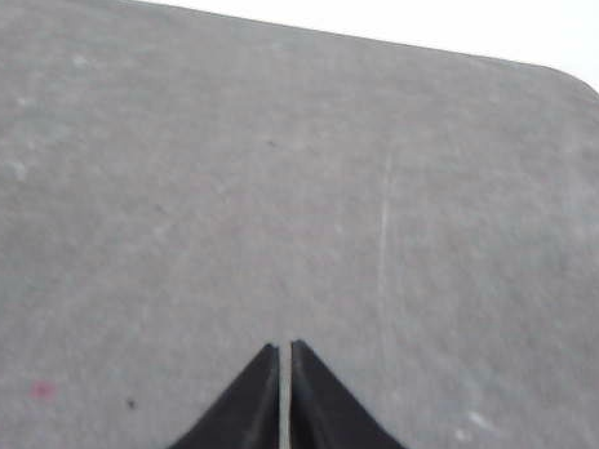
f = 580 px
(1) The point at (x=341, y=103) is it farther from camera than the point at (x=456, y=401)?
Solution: Yes
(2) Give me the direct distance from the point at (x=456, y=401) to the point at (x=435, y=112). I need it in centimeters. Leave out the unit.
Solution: 33.7
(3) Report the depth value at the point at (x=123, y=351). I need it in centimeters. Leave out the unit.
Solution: 26.7
